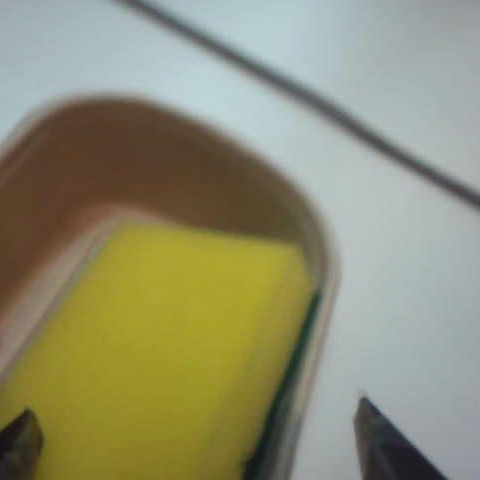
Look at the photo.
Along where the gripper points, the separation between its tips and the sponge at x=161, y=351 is 24 mm.
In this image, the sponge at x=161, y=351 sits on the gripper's left.
